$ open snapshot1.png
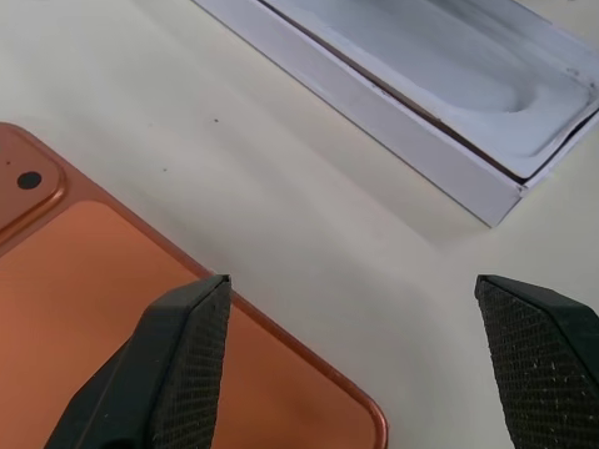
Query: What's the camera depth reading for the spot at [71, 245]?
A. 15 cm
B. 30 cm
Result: A.
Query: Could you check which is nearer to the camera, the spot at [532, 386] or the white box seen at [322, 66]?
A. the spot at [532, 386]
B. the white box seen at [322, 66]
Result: A.
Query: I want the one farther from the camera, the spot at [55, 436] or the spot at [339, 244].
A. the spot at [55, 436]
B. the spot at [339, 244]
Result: B.
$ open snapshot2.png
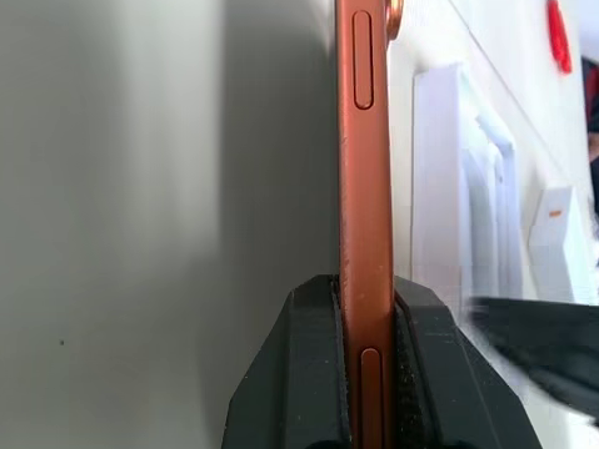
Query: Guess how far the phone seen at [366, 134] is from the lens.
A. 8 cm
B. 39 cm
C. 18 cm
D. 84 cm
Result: A.
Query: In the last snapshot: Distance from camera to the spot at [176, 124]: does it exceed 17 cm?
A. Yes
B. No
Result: B.
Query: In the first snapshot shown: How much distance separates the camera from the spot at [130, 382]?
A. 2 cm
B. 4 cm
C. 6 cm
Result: C.
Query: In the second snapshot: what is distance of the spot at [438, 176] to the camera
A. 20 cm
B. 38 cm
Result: A.
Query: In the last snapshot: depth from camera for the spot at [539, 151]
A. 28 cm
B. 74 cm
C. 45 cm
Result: C.
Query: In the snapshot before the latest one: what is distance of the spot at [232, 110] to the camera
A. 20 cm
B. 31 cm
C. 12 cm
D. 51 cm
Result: A.
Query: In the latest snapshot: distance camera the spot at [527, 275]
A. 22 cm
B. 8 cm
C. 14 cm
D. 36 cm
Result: D.
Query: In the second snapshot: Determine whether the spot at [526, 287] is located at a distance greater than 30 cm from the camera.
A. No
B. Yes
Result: B.
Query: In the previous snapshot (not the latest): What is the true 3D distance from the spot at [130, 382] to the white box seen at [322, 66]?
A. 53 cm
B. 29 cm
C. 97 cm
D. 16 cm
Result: D.
